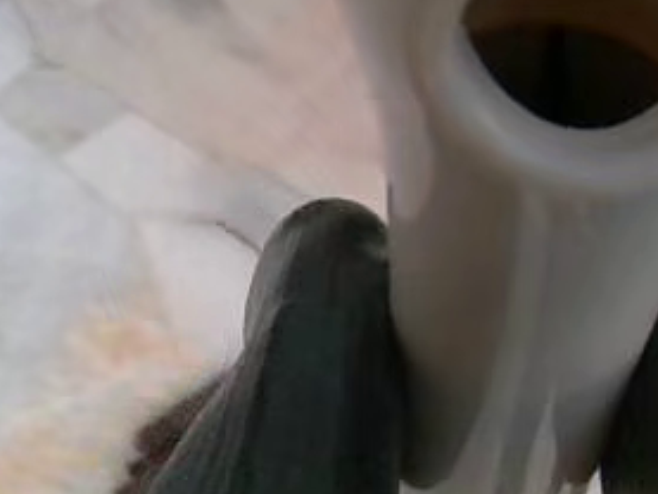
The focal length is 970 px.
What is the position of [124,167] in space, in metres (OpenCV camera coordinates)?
(-0.206, -0.083, 1.019)

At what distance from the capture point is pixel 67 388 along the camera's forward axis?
88.7 cm

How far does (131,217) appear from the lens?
0.986 metres

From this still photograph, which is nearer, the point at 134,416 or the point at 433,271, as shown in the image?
the point at 433,271

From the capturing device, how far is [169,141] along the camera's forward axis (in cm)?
104.4

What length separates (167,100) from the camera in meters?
1.077

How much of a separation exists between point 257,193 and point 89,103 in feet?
0.705

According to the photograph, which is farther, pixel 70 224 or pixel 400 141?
pixel 70 224

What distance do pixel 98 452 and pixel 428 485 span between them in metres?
0.807

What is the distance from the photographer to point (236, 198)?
100.8 cm

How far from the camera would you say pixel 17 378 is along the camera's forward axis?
2.924 feet

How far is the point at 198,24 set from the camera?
1.148m

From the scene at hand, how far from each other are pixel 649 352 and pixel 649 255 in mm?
17

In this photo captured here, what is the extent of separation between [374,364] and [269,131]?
100.0cm

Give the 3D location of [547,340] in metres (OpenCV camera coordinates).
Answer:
(0.016, 0.007, 0.069)

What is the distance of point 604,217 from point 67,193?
0.978 m

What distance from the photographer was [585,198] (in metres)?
0.059

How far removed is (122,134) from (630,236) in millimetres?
1016

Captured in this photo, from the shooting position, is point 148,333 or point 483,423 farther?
point 148,333

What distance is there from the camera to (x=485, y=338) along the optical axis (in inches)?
2.74

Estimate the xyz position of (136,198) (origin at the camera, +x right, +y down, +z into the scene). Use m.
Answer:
(-0.190, -0.050, 1.000)
